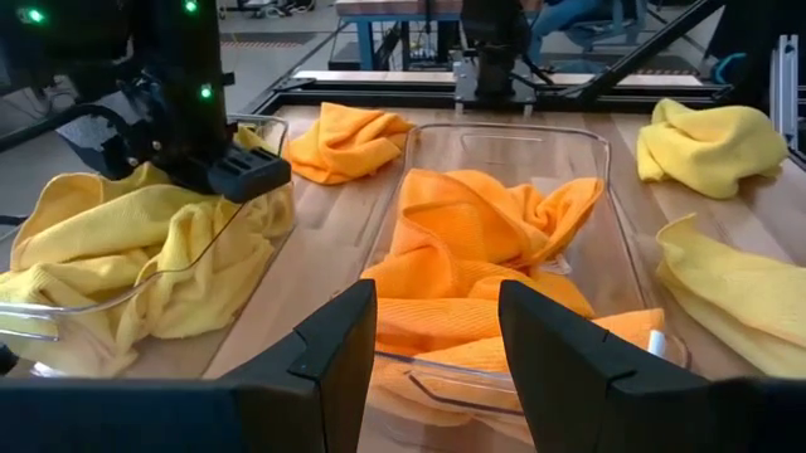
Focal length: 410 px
Which border of the image, right or left, is nearer to the yellow towel @ [739, 290]?
right

From the camera's own point of view, is the yellow towel @ [739, 290] toward its right or left?
right

